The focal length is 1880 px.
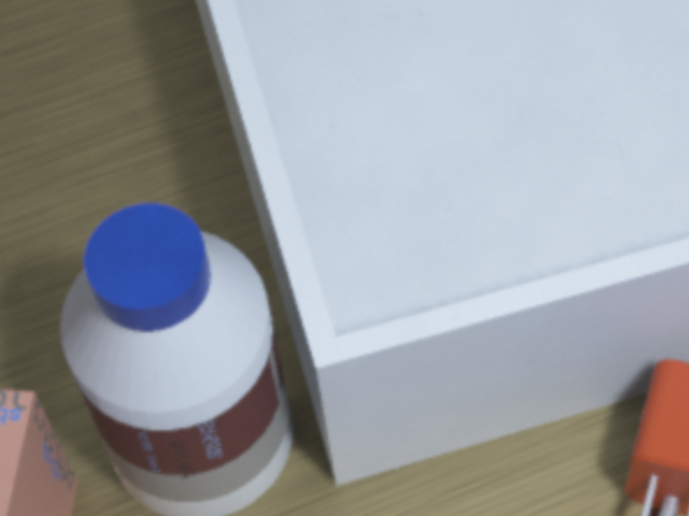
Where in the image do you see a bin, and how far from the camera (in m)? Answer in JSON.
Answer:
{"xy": [578, 31], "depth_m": 0.638}

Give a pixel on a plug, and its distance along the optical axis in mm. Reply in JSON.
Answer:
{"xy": [685, 445], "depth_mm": 530}

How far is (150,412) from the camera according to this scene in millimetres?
498

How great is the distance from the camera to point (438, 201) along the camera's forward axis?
610 mm

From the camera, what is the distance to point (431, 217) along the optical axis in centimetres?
60.7

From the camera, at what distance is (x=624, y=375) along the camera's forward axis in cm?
56.0

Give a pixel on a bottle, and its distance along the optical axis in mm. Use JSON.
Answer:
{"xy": [178, 363], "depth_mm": 491}

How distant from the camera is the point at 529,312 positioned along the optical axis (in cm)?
50.3

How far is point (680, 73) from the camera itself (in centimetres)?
62.8

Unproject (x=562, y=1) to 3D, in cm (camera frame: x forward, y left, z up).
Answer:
(64.4, -7.5, 8.9)

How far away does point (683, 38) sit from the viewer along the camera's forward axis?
634 millimetres

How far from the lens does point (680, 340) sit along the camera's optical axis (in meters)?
0.549
